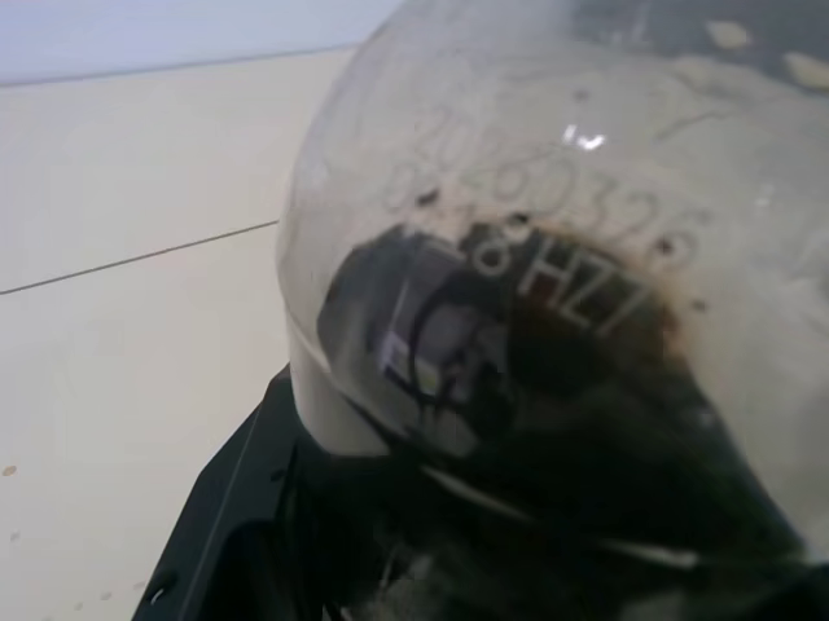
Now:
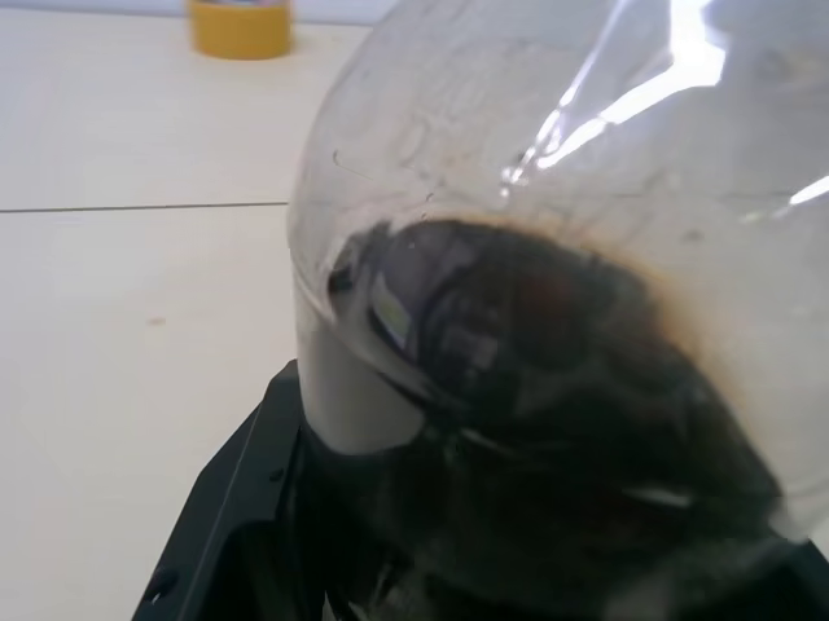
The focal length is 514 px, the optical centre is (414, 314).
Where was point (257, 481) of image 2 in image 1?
on the gripper
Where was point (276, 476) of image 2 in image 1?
on the gripper
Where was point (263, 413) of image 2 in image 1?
on the gripper
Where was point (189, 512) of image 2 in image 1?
on the gripper
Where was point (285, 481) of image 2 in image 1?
on the gripper
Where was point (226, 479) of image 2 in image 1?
on the gripper
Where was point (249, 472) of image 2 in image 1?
on the gripper
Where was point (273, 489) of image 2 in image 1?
on the gripper
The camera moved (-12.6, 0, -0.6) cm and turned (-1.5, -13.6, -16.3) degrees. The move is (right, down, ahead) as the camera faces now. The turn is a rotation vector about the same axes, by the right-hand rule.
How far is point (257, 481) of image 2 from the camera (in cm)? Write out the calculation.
In image 1: it moves with the camera, so can't triangulate
Depth by eye ≈ 6.5 cm
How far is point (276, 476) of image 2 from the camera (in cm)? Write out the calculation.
In image 1: it moves with the camera, so can't triangulate
Depth by eye ≈ 6.6 cm
